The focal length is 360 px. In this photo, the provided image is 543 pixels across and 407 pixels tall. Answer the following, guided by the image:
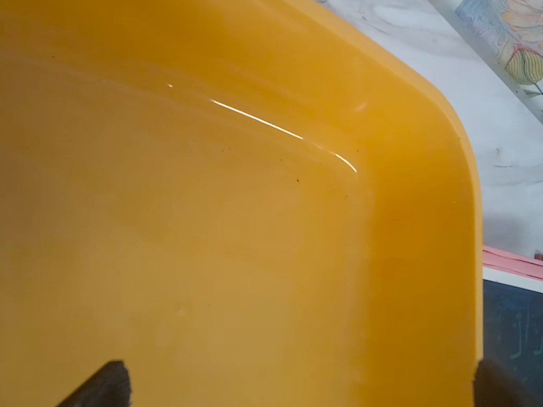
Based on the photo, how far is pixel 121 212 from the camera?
15.2 centimetres

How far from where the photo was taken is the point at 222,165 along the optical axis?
0.175 metres

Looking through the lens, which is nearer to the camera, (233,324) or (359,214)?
(233,324)

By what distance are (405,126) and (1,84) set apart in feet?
0.554

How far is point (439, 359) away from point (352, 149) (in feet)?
0.368

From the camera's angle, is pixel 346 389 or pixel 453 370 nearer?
pixel 453 370

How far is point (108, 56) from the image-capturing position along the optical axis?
0.149m

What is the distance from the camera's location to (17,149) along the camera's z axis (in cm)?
13.6

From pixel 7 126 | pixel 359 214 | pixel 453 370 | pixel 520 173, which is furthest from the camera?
pixel 520 173

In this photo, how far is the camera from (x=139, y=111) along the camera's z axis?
0.157 m

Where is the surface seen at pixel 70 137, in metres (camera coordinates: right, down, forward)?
(-0.077, -0.025, 0.144)

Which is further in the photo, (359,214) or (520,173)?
(520,173)

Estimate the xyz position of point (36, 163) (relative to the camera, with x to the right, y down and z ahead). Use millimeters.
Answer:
(-85, -14, 139)

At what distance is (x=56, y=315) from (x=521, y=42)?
44.7 cm

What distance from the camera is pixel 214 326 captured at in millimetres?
168

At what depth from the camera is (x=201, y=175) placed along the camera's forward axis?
17.0 centimetres

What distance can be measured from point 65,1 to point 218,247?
10.6 cm

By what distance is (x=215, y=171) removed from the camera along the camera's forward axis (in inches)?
6.81

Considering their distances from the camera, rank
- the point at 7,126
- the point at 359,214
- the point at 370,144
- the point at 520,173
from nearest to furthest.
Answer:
the point at 7,126, the point at 370,144, the point at 359,214, the point at 520,173

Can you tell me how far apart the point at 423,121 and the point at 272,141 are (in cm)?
7.7

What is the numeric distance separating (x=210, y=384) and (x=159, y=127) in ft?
0.355

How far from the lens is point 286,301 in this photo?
18.8cm

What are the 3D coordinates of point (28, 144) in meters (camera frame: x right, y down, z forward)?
(-0.088, -0.021, 0.138)
